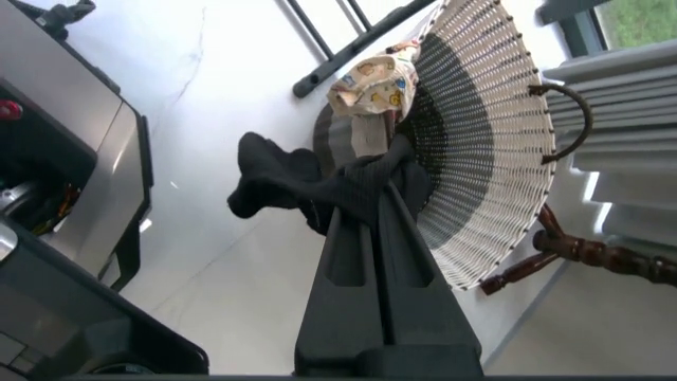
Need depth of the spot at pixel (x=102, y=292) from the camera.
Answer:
Roughly 33.2 centimetres.
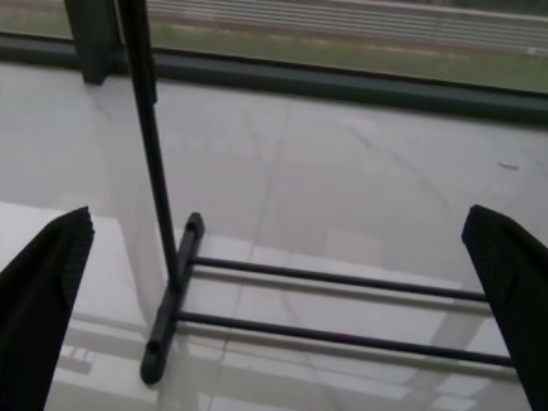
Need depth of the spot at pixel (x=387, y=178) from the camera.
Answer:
Roughly 128.7 centimetres.
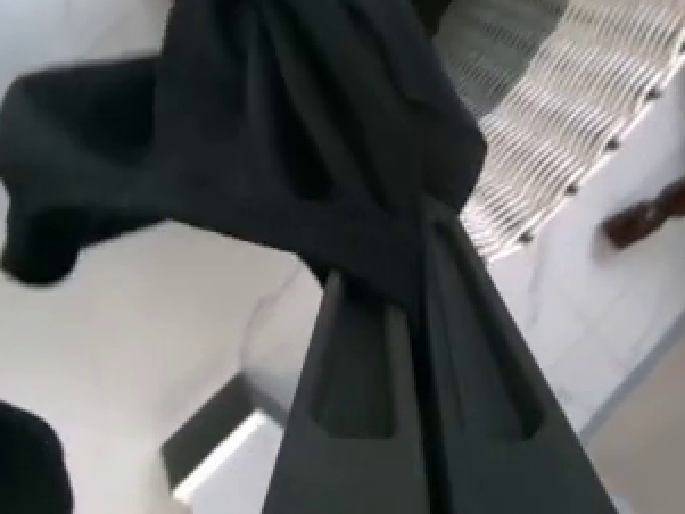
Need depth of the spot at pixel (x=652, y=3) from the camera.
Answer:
Roughly 50.9 centimetres.
